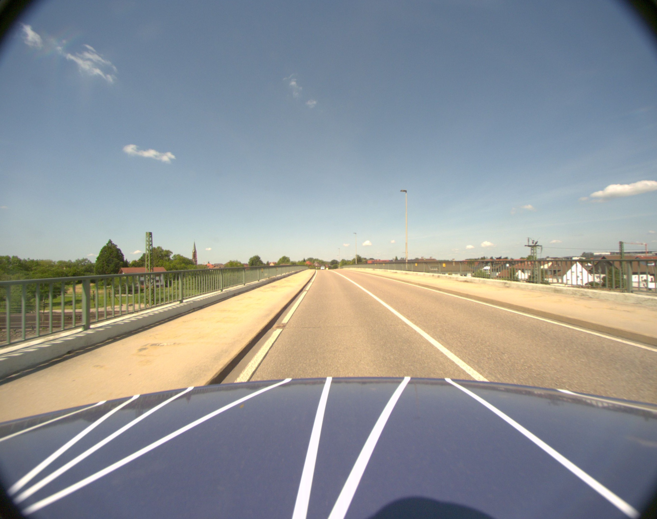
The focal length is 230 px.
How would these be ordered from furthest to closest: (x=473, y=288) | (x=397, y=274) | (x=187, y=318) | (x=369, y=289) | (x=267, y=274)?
(x=397, y=274), (x=267, y=274), (x=369, y=289), (x=473, y=288), (x=187, y=318)

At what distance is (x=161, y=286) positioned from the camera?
18.6ft

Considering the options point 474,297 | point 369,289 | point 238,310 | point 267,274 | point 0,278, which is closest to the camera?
point 238,310

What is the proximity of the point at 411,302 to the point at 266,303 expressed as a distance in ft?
17.5

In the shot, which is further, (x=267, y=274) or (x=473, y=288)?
(x=267, y=274)

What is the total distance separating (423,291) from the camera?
11.5 meters

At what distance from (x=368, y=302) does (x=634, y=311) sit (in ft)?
22.3

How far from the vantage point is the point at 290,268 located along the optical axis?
26961mm

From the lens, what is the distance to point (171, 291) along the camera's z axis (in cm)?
605

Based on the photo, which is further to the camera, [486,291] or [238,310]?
[486,291]

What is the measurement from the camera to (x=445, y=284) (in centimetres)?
1238

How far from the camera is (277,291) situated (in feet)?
38.2

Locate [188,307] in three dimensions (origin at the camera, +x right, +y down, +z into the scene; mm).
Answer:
(-4006, 1300, 6567)

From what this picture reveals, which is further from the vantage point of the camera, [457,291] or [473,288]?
[473,288]

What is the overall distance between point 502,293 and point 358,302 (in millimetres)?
5634

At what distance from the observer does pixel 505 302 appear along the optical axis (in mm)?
7365

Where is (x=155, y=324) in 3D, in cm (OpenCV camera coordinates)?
(-393, 141, 519)

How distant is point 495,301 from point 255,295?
9.23 m

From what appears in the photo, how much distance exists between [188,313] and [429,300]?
8.09 meters

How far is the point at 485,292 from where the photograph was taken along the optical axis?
31.0ft

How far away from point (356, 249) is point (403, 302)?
45777 mm

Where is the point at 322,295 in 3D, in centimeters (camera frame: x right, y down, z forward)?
(-33, 162, 1117)

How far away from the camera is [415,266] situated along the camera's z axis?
2044cm
